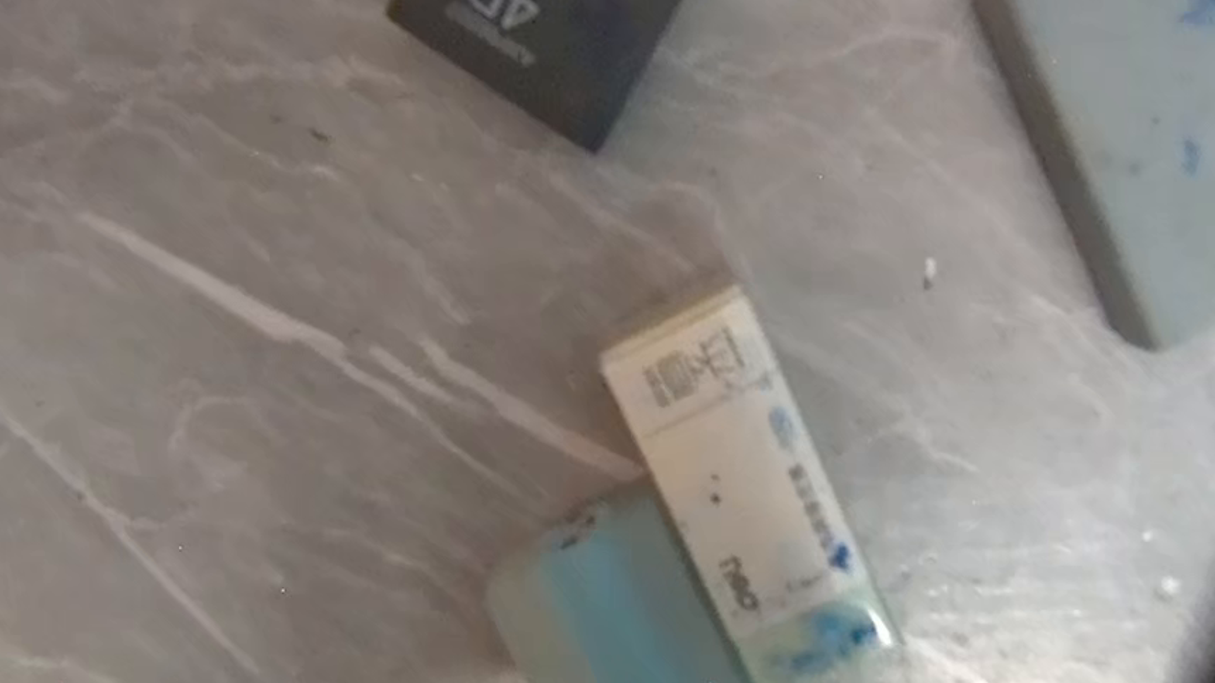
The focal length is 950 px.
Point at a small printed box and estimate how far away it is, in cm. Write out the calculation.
Pixel: (699, 381)
Edges: (667, 316), (834, 676)
Apparent span = sqrt((834 - 667)**2 + (676 - 316)**2) = 397 px
Real span ~ 4.2 cm
Distance from the camera = focal length * real span / apparent span = 950 * 4.2 / 397 = 10.1 cm
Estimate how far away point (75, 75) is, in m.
0.106
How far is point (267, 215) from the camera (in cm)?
10.8
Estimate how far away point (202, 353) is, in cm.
11.1
